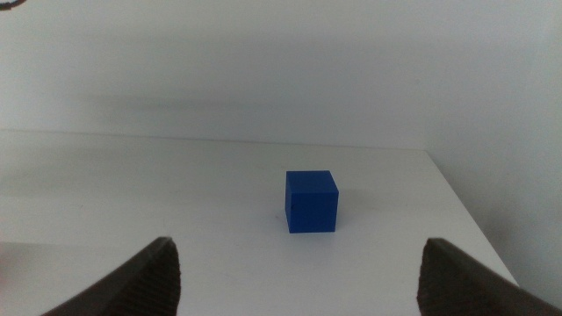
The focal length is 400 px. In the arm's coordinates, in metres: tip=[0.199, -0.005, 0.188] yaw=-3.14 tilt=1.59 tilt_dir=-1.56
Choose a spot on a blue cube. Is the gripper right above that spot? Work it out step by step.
Blue cube: at (311, 190)
Spot straight below the gripper: below the picture
Error right in the picture ≈ 0.024 m
Error up in the picture ≈ 0.279 m
Picture right, in the arm's axes = (cos(yaw), sin(yaw)) = (cos(-3.14), sin(-3.14)) = (-1.000, -0.002)
Picture up, in the arm's axes = (-sin(yaw), cos(yaw)) = (0.002, -1.000)
Move = error right · picture right + error up · picture up = 0.024 · (-1.000, -0.002) + 0.279 · (0.002, -1.000) = (-0.023, -0.279) m
New position = tip + move = (0.199, -0.005) + (-0.023, -0.279) = (0.176, -0.284) m
Length of the move = √((-0.023)² + (-0.279)²) = 0.280 m
Lined up (within 0.02 m)? 0.280 ≥ 0.02, so no
